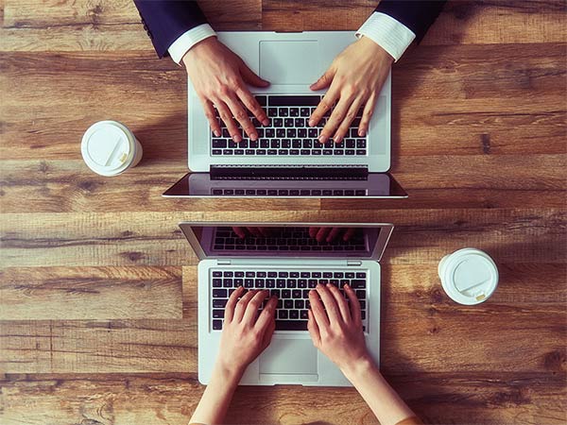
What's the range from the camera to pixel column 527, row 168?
Around 148 centimetres
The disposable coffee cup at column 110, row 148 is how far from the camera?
Around 141 centimetres
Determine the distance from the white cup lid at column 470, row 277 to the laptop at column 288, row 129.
Around 39 centimetres
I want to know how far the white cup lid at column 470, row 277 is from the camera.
Around 141 centimetres
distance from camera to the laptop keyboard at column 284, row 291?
Around 147 centimetres
